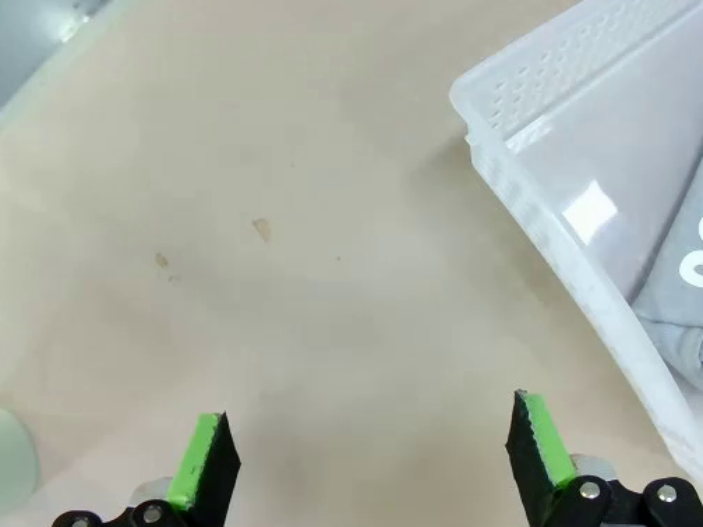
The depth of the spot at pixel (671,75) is 0.239 m.
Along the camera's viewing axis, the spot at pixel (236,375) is 0.253 m out.
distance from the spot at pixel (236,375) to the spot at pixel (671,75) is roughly 0.299 m
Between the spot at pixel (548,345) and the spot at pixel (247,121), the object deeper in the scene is the spot at pixel (247,121).
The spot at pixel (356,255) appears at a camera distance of 0.253 m.
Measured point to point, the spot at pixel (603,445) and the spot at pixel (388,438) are 0.111 m apart.
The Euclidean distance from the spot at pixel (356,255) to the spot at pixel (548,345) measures 0.106 m.
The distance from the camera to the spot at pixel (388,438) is 0.239 m.
